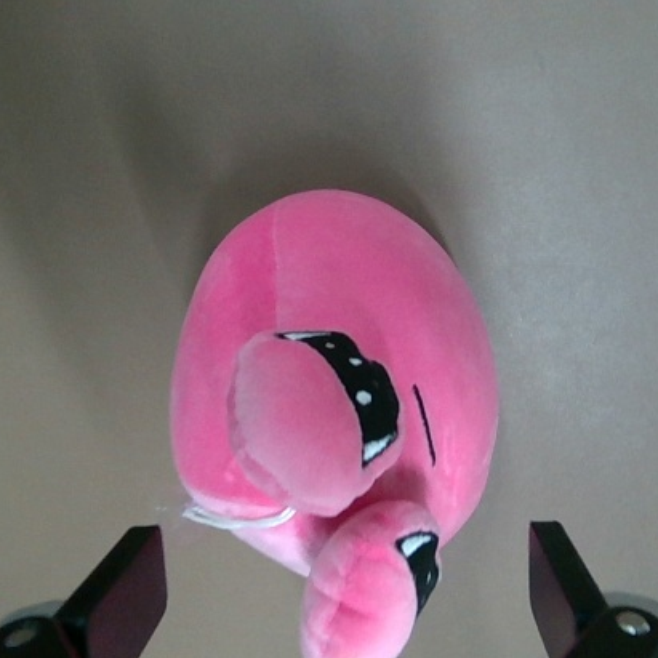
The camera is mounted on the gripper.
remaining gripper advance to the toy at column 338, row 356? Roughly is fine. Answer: The toy at column 338, row 356: 4 centimetres.
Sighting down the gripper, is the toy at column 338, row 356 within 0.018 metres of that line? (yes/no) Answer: no
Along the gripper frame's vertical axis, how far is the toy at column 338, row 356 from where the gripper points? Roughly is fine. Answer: Shift 4 centimetres up.
